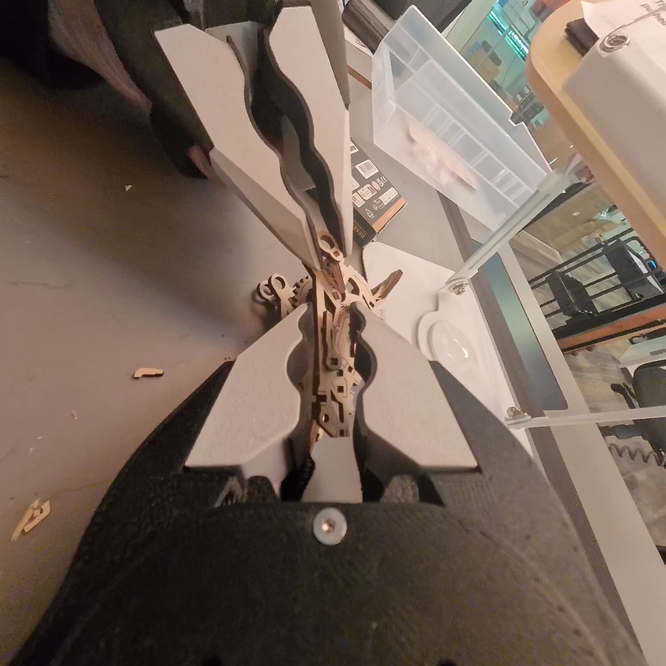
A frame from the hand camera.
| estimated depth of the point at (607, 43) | 134 millimetres |
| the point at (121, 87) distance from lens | 147 millimetres |
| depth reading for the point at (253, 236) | 203 millimetres |
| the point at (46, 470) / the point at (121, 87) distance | 185 millimetres |
